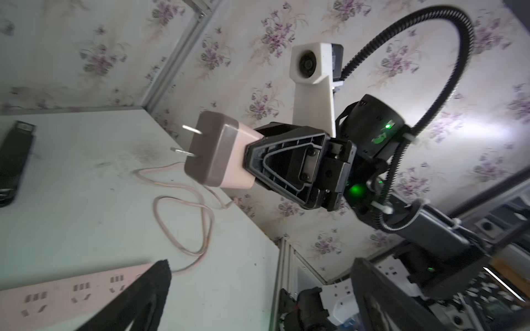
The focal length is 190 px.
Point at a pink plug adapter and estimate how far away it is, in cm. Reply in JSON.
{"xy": [218, 151], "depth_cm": 11.1}
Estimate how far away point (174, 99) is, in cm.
72.1
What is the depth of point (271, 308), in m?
0.518
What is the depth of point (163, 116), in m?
0.747
